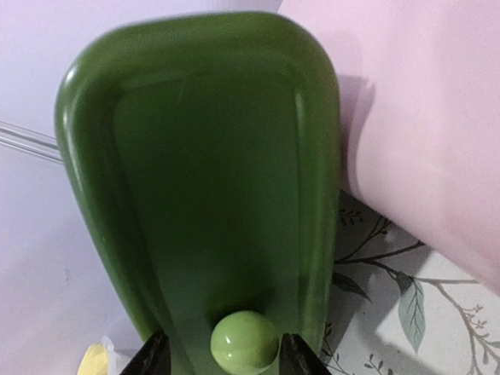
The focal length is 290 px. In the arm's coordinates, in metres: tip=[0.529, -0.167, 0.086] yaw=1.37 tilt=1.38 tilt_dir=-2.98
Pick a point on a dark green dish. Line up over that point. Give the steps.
Dark green dish: at (197, 123)
Where the gripper would land: (225, 347)
Gap right in the image ≈ 0.055 m, ignoring height (the point only appears left of the landing spot because of the viewpoint)
Gap up in the image ≈ 0.034 m
Image right, in the arm's axes = (cos(yaw), sin(yaw)) = (cos(1.37), sin(1.37)) = (0.199, 0.980)
Image up, in the arm's axes = (-sin(yaw), cos(yaw)) = (-0.980, 0.199)
Move = gap right × image right + gap up × image up = 0.055 × (0.199, 0.980) + 0.034 × (-0.980, 0.199) = (-0.022, 0.061) m
Target = tip + move = (0.529, -0.167) + (-0.022, 0.061) = (0.507, -0.106) m
Length of the move = √((-0.022)² + 0.061²) = 0.065 m
Lined up to begin with (within 0.02 m)? 0.065 ≥ 0.02, so no
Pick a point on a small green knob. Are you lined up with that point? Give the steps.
Small green knob: at (245, 337)
Where the gripper would land: (225, 347)
Gap right in the image ≈ 0.016 m
Gap up in the image ≈ 0.000 m
Image right, in the arm's axes = (cos(yaw), sin(yaw)) = (cos(1.37), sin(1.37)) = (0.199, 0.980)
Image up, in the arm's axes = (-sin(yaw), cos(yaw)) = (-0.980, 0.199)
Move = gap right × image right + gap up × image up = 0.016 × (0.199, 0.980) + 0.000 × (-0.980, 0.199) = (0.003, 0.016) m
Target = tip + move = (0.529, -0.167) + (0.003, 0.016) = (0.532, -0.151) m
Length of the move = √(0.003² + 0.016²) = 0.016 m
Lined up (within 0.02 m)? 0.016 < 0.02, so yes
